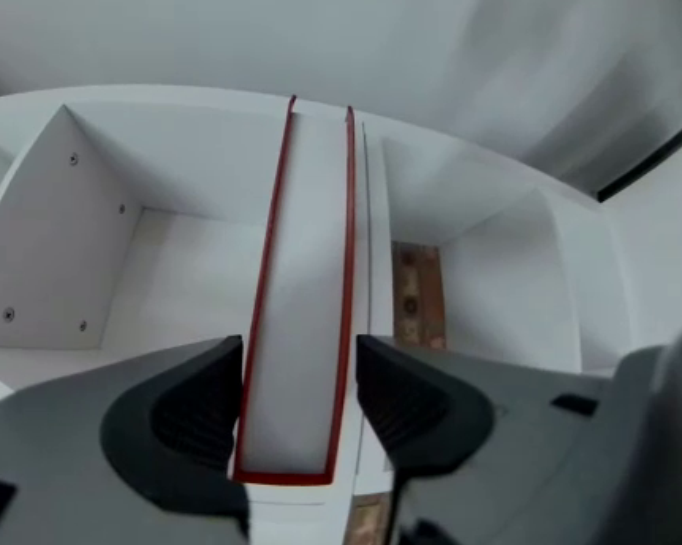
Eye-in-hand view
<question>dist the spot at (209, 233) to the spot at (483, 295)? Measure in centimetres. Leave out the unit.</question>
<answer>45.3</answer>
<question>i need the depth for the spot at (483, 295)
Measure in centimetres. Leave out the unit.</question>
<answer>36.0</answer>
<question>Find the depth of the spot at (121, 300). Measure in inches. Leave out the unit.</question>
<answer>11.6</answer>
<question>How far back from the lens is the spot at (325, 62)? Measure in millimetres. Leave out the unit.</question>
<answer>389</answer>
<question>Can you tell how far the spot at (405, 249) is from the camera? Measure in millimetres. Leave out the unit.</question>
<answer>542</answer>
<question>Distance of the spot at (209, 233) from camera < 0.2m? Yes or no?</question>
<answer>no</answer>
